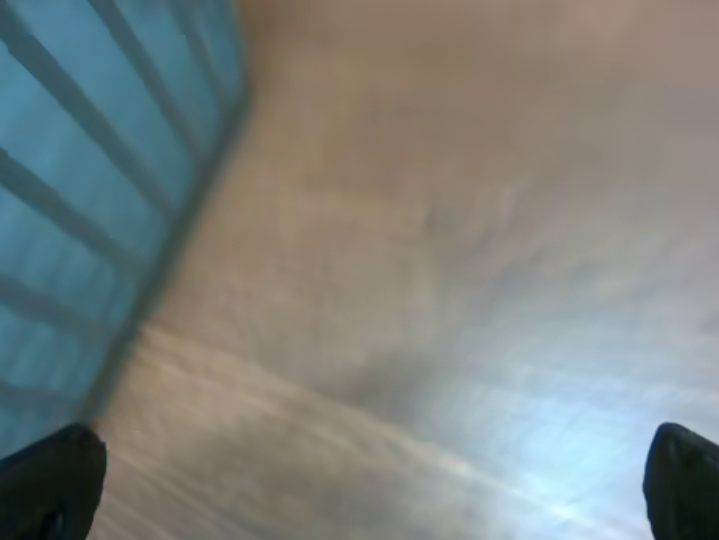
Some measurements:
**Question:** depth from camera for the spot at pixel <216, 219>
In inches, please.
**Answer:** 13.6 inches

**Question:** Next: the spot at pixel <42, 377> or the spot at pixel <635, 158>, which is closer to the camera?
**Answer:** the spot at pixel <42, 377>

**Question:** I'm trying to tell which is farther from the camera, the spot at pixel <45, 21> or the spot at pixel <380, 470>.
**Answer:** the spot at pixel <380, 470>

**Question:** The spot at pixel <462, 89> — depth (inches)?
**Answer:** 14.3 inches

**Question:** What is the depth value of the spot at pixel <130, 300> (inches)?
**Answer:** 10.6 inches

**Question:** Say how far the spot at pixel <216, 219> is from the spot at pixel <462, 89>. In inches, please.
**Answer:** 7.6 inches

